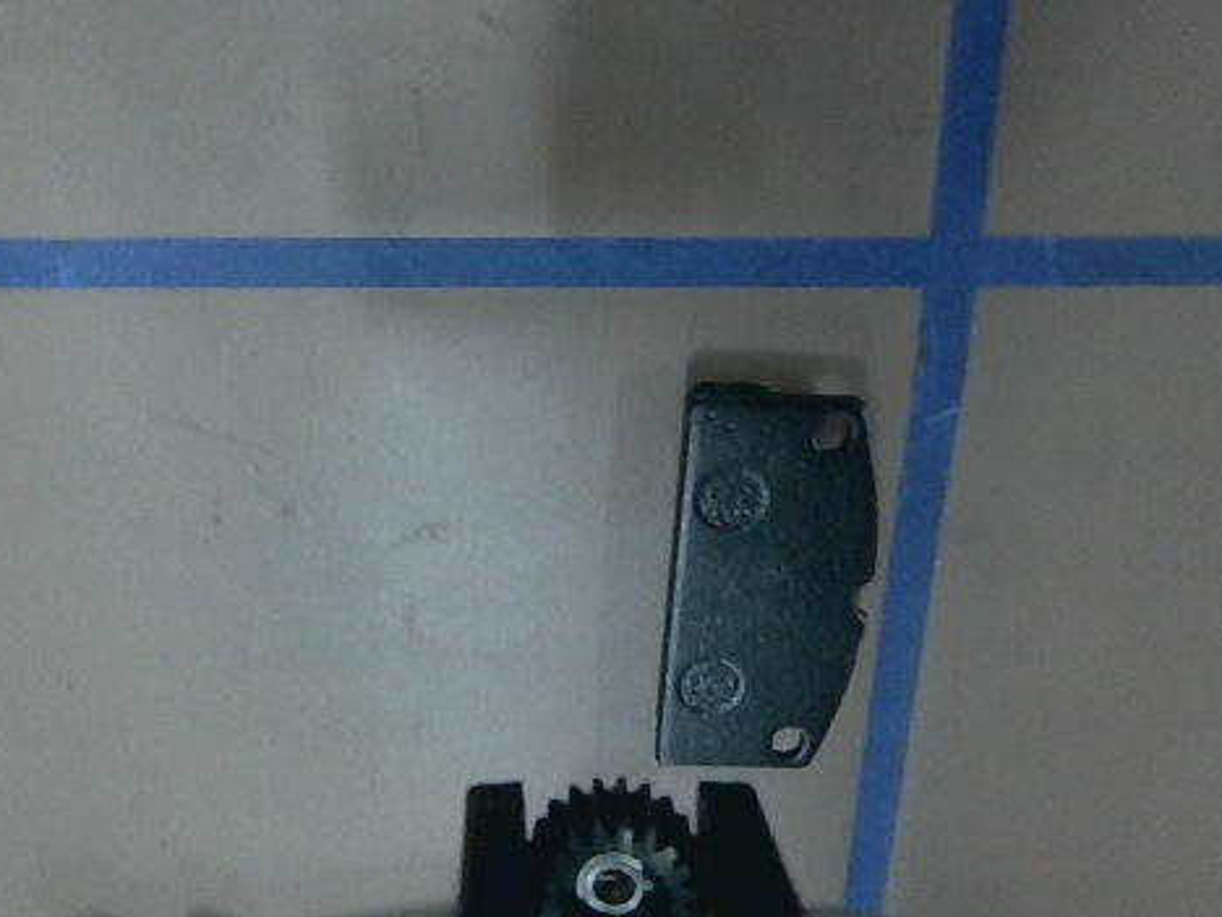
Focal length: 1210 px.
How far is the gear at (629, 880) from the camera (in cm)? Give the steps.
True size: about 1.6 cm
Endpoints: (542, 883), (691, 879)
Apparent size = sqrt((691 - 542)^2 + (883 - 879)^2) = 149 px
Distance = focal length * true size / apparent size = 1210 * 1.6 / 149 = 13.0 cm
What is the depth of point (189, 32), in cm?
21.5
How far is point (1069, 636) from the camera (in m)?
0.266
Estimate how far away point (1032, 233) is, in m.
0.230
